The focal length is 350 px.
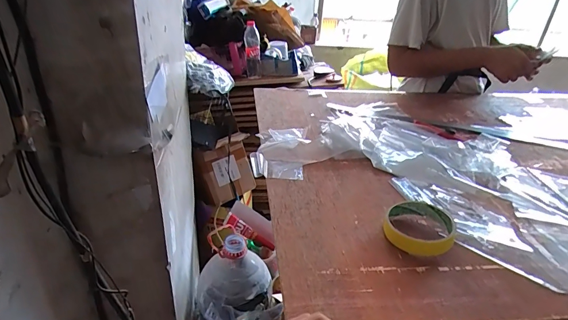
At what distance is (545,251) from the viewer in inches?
17.20

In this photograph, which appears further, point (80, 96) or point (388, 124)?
point (388, 124)

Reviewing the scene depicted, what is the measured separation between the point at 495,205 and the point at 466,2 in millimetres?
661

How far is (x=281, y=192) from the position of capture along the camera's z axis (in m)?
0.52

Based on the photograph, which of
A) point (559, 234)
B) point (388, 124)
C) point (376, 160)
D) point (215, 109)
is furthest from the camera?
point (215, 109)

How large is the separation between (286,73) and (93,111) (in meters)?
0.96

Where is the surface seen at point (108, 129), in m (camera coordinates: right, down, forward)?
(-0.339, -0.058, 0.670)

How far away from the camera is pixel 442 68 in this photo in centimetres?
100.5

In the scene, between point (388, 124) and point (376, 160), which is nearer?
point (376, 160)

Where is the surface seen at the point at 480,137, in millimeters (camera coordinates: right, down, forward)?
(416, -48, 732)

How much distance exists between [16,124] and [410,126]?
702 millimetres

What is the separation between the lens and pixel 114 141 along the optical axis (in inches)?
26.65

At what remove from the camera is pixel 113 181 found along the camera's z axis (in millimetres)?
729

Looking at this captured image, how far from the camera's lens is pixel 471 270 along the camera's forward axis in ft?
1.31

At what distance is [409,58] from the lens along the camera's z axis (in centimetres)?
101.5

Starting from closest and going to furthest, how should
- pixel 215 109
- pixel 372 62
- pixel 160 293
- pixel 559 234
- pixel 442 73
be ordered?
pixel 559 234 < pixel 160 293 < pixel 442 73 < pixel 215 109 < pixel 372 62

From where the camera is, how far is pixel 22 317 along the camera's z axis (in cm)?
60.6

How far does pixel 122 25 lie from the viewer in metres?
0.57

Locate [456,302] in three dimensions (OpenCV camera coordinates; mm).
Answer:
(177, 146, 356)

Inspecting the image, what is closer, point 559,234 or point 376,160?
point 559,234

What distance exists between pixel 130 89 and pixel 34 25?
17.7 cm

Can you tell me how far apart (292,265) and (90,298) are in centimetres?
71.1

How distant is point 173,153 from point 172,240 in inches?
8.73
